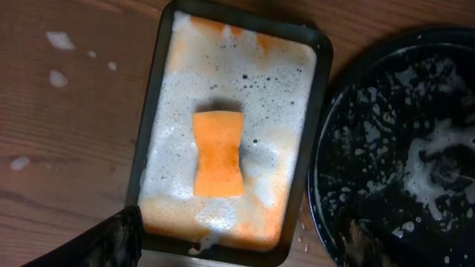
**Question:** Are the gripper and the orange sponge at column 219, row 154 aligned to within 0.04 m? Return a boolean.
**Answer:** false

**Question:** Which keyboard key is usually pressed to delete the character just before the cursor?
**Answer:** Backspace

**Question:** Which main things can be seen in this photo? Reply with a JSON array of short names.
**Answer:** ["dark-rimmed tray", "orange block", "round black container", "brown surface", "dark gripper fingers"]

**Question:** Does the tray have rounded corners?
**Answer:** Yes, it does

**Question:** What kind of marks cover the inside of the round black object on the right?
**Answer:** Pale spots and splashes

